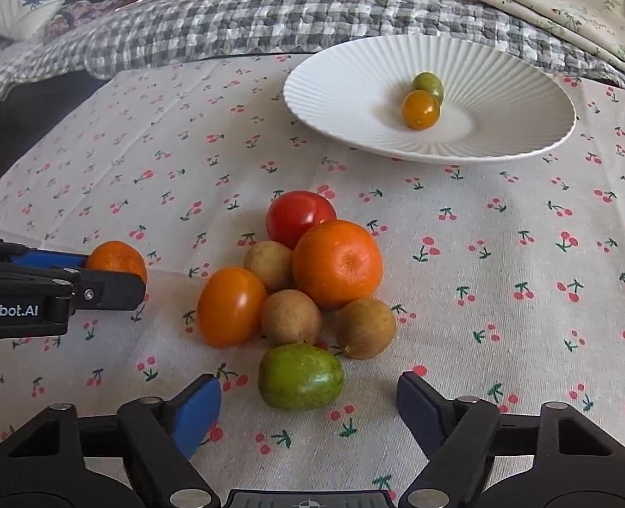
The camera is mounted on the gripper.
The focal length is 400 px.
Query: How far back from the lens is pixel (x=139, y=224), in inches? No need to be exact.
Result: 10 in
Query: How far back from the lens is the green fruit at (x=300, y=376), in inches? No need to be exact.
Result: 6 in
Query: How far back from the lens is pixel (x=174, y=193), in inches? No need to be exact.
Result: 11 in
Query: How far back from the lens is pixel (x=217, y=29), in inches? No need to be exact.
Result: 18 in
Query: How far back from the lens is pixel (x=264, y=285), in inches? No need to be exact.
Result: 8 in
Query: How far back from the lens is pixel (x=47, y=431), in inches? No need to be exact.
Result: 3 in
